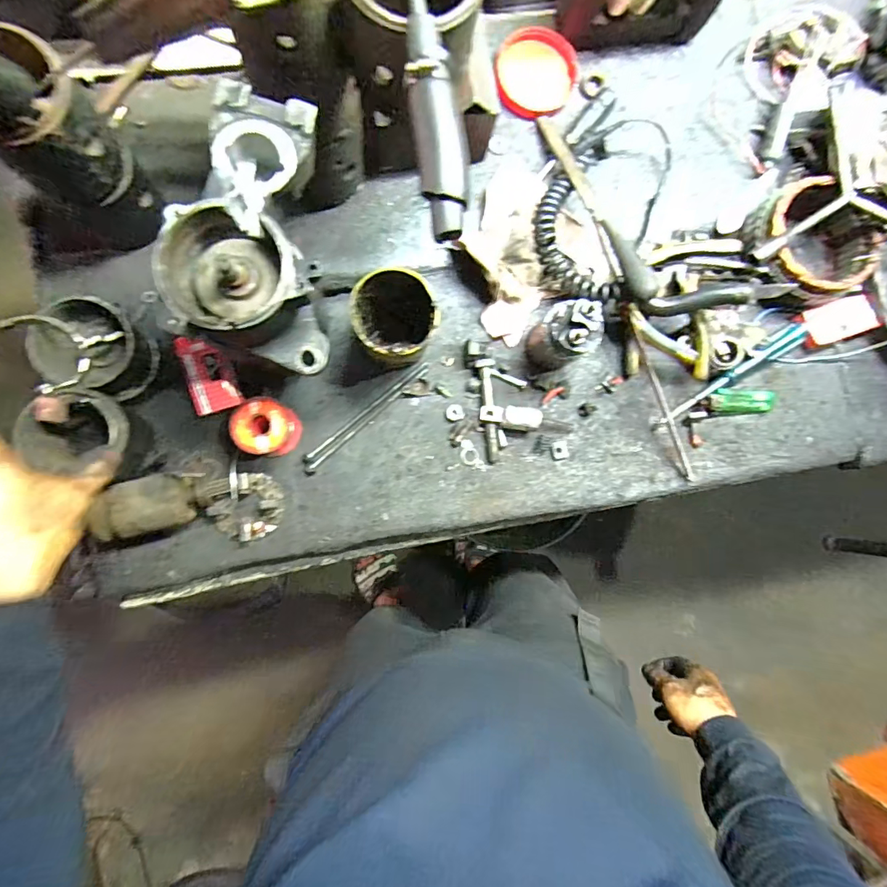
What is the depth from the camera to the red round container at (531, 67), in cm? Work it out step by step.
Edge pixels: (534, 26), (534, 120)
Actual size across the line of sight ≈ 10.5 cm
Size in the image = 120 - 26 = 94 px
Focal length ≈ 470 px
Distance from the camera = focal length · actual size / size in the image = 470 · 10.5 / 94 = 52.5 cm
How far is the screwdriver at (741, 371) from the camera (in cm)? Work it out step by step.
Edge pixels: (655, 429), (805, 325)
Actual size across the line of sight ≈ 20.2 cm
Size in the image = √((805 - 655)² + (429 - 325)²) = 183 px
Distance from the camera = focal length · actual size / size in the image = 470 · 20.2 / 183 = 51.9 cm
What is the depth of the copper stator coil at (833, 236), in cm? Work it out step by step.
Edge pixels: (775, 197), (871, 275)
Actual size across the line of sight ≈ 13.8 cm
Size in the image = √((871 - 775)² + (275 - 197)²) = 124 px
Distance from the camera = focal length · actual size / size in the image = 470 · 13.8 / 124 = 52.3 cm
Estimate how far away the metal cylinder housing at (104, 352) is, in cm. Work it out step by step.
Edge pixels: (24, 348), (159, 348)
Actual size across the line of sight ≈ 12.4 cm
Size in the image = 159 - 24 = 135 px
Distance from the camera = focal length · actual size / size in the image = 470 · 12.4 / 135 = 43.2 cm
